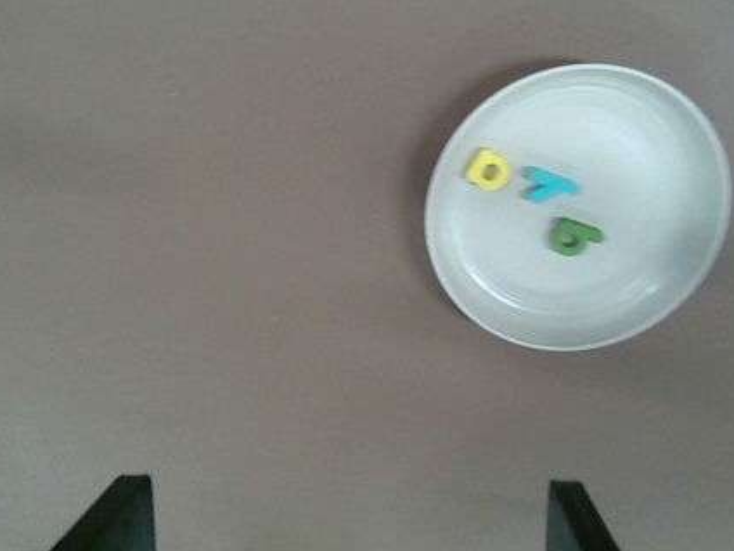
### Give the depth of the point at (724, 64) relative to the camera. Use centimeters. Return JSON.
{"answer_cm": 41.0}

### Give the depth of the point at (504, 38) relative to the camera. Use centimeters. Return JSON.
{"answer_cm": 41.1}

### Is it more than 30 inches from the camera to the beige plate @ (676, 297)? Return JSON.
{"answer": false}

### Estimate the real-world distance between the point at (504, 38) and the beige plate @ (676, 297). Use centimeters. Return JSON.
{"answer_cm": 21.2}

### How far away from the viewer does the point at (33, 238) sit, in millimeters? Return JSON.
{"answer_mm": 483}

